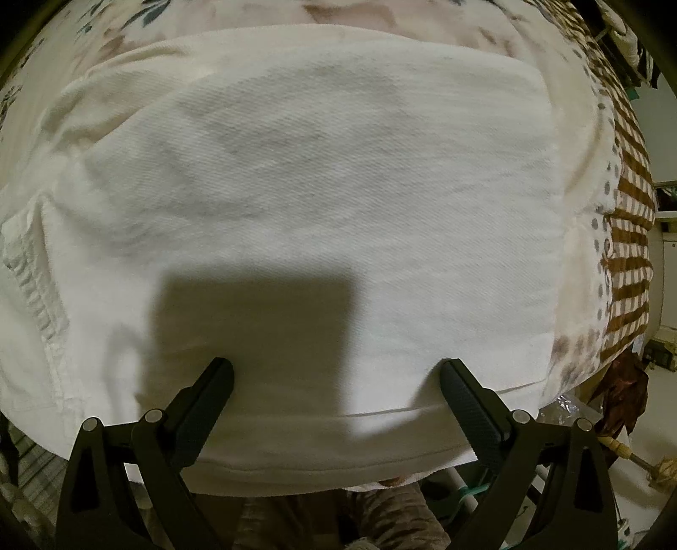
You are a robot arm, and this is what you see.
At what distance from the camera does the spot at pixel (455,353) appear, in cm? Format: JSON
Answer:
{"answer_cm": 9.6}
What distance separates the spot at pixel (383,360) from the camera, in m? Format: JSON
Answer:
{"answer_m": 0.096}
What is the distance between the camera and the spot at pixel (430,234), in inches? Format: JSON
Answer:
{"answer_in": 3.2}
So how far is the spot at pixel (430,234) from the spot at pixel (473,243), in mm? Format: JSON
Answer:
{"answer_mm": 18}
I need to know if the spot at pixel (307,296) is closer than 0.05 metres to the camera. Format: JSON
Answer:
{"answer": false}
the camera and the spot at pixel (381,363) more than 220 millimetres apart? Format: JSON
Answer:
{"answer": false}
